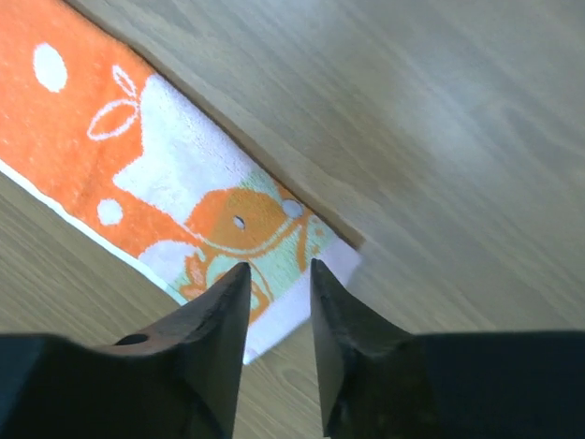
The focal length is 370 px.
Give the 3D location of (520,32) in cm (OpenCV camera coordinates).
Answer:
(10.4, -8.5, 16.7)

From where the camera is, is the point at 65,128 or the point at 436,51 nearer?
the point at 436,51

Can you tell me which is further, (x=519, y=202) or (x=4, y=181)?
(x=4, y=181)

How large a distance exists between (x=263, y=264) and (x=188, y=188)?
0.216 ft

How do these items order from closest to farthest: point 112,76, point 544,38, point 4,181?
point 544,38 < point 112,76 < point 4,181

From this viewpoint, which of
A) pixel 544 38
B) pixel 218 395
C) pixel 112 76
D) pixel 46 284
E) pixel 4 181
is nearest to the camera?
pixel 218 395

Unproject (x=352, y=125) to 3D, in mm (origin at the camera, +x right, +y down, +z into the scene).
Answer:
(32, -49, 196)

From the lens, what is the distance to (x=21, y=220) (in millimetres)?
265

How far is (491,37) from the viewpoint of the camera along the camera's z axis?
17.0 centimetres

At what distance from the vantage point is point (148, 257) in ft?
0.822

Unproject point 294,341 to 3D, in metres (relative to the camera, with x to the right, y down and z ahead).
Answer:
(0.001, 0.083, 0.252)

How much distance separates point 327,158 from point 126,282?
170 mm

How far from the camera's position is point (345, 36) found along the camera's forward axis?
0.182 meters

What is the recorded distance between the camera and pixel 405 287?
221mm

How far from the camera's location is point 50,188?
0.815ft

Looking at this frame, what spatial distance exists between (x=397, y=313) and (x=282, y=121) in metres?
0.135

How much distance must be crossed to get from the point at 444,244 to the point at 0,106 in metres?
0.288

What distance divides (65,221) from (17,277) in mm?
76

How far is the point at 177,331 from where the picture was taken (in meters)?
0.079

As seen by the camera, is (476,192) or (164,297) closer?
(476,192)

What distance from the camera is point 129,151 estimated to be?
0.744 feet

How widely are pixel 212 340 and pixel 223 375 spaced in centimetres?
1.5

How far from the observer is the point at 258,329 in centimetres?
25.1
